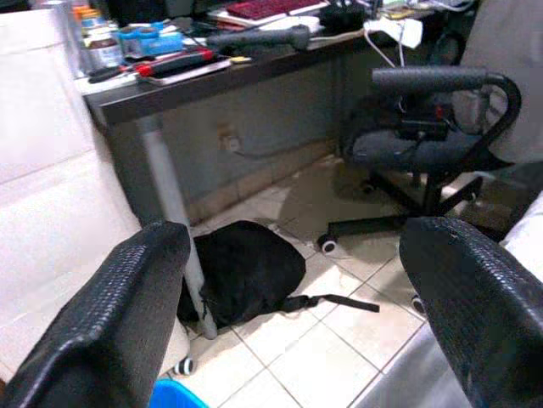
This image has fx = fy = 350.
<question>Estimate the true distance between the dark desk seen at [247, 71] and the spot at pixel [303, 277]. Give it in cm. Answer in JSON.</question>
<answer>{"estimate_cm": 62.9}</answer>
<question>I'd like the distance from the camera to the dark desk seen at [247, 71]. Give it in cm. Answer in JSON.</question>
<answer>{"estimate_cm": 56.9}</answer>
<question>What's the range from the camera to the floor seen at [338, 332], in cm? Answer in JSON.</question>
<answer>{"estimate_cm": 89.5}</answer>
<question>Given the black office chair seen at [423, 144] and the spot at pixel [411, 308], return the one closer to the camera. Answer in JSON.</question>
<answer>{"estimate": "black office chair seen at [423, 144]"}</answer>
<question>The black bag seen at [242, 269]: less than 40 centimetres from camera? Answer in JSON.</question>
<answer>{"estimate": false}</answer>
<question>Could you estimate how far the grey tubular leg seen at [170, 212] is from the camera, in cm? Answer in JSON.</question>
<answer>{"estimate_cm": 68.2}</answer>
